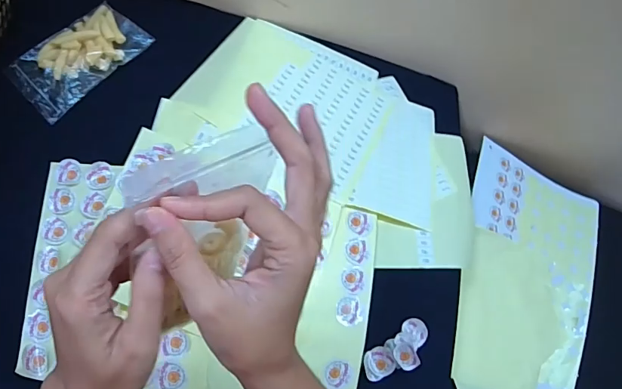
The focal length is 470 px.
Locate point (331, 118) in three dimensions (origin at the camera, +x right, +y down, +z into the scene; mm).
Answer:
(24, -84, 519)

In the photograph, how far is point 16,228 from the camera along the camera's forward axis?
0.366m

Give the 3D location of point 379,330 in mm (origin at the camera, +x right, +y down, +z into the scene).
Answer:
(71, 130, 438)

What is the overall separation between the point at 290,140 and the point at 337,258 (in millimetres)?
242

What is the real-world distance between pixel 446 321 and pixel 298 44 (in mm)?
365

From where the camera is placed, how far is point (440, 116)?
1.902ft

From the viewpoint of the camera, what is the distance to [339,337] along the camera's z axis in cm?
41.8

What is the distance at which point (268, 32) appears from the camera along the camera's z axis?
0.550m

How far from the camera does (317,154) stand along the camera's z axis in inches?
9.76

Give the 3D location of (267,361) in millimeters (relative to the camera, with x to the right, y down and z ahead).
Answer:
(-19, 82, 218)

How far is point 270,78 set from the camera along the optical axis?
51.9 centimetres

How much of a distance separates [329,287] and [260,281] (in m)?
0.232

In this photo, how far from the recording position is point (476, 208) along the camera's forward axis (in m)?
0.637

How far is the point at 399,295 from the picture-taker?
0.463 metres

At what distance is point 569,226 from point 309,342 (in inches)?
20.27

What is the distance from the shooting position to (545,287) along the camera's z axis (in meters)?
0.623
